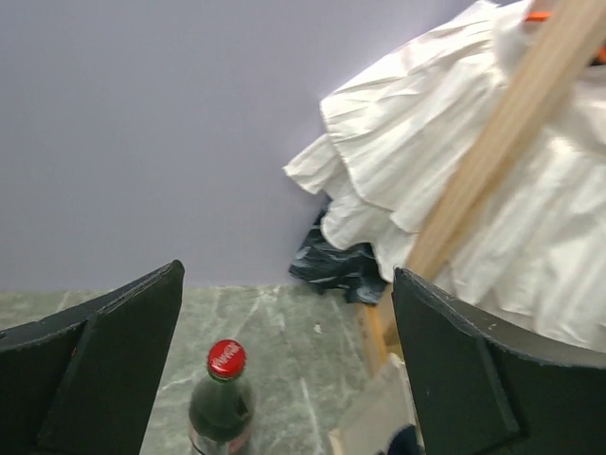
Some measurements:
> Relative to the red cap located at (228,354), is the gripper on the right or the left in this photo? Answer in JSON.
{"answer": "right"}
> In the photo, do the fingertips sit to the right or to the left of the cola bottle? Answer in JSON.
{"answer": "right"}
